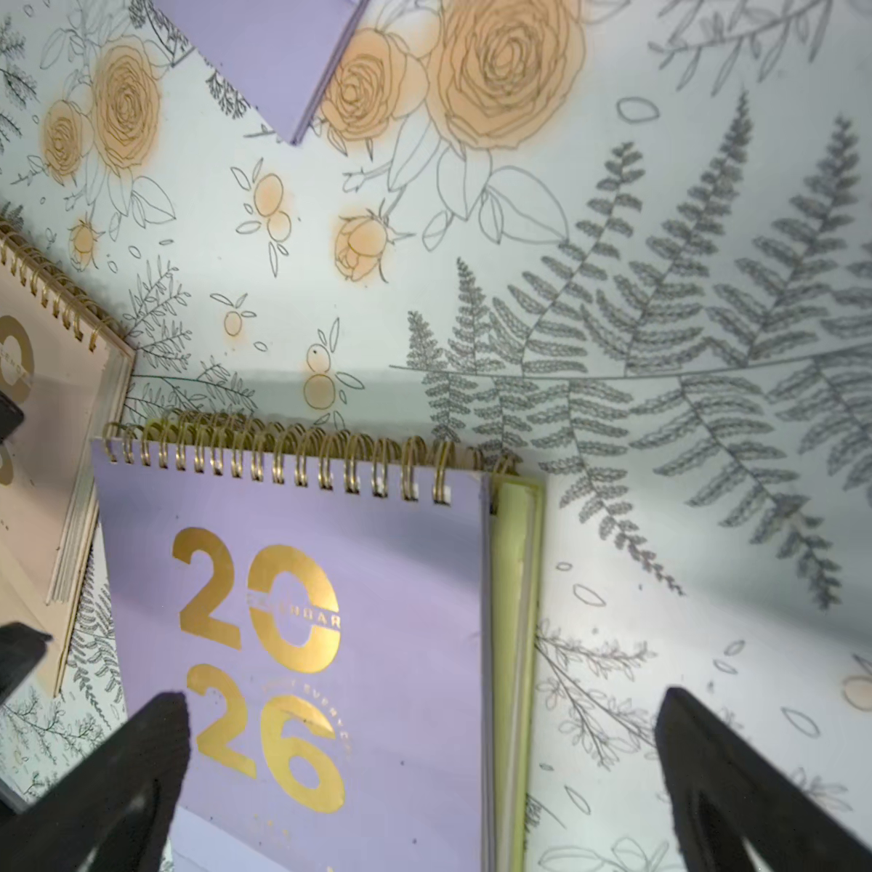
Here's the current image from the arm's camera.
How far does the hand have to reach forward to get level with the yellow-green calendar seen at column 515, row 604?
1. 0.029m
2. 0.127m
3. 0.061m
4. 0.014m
1
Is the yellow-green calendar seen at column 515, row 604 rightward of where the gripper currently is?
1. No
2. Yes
2
